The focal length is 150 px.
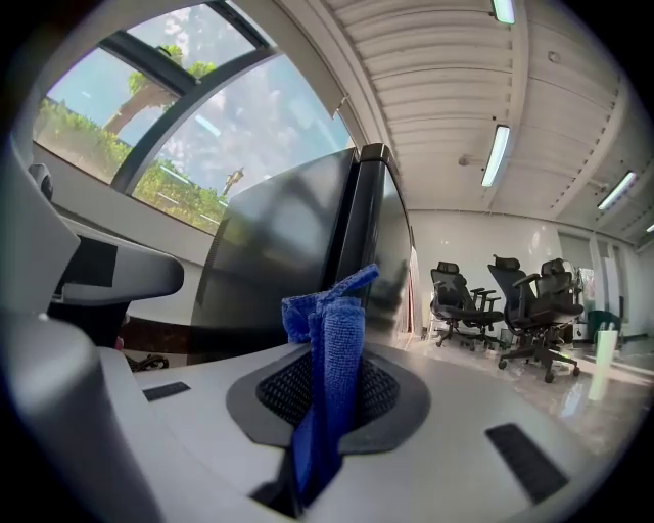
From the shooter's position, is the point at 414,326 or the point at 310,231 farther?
the point at 414,326

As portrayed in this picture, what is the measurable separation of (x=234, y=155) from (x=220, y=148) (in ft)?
0.325

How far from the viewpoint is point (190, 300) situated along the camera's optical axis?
378mm

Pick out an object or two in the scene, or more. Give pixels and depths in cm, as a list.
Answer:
- blue cloth (333, 336): 7.4 cm

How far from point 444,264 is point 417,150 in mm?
1915

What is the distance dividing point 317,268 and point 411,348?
5.231 ft

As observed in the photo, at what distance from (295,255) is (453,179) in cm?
357.4

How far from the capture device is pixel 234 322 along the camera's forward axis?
168 mm

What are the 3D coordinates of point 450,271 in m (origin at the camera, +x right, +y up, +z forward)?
(1.739, -0.091, 1.925)

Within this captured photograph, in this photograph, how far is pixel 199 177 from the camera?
0.605 metres

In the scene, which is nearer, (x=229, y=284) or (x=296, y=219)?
(x=296, y=219)

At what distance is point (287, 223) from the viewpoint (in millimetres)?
165

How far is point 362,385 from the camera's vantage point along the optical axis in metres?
0.075

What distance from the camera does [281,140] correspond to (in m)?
0.986

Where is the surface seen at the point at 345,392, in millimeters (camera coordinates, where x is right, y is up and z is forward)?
(8, -71, 71)

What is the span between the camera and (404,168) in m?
2.482

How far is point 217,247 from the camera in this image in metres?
0.282

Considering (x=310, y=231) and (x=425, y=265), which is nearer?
(x=310, y=231)
